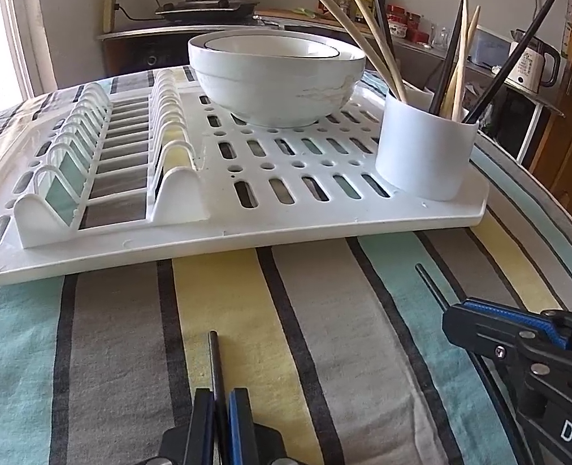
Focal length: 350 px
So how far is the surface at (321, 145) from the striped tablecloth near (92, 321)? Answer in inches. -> 9
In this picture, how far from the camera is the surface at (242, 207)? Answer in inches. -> 8
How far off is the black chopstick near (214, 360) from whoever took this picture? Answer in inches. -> 5
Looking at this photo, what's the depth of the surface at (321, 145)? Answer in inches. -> 11
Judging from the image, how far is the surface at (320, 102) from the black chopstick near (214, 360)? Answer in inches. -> 9
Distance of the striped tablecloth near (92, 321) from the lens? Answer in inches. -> 5
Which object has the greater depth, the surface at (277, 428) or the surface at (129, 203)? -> surface at (129, 203)
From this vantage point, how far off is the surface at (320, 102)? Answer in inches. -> 11
